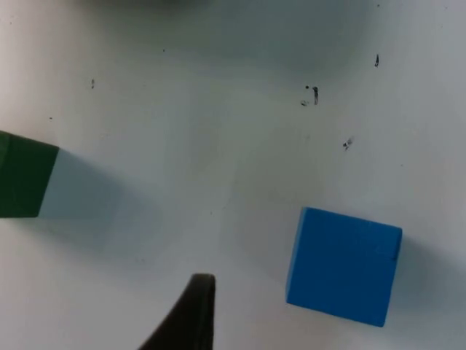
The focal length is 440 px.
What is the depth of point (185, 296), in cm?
10.1
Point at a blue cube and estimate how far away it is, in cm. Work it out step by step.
Position in the image: (344, 265)
Edge pixels: (292, 255), (393, 278)
Apparent size = √((393 − 292)² + (278 − 255)²) = 104 px
Real size ≈ 5.1 cm
Depth = focal length × real size / apparent size = 440 × 5.1 / 104 = 21.6 cm
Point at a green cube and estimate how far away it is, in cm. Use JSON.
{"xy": [22, 175], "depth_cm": 26.9}
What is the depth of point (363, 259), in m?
0.223
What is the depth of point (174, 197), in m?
0.288
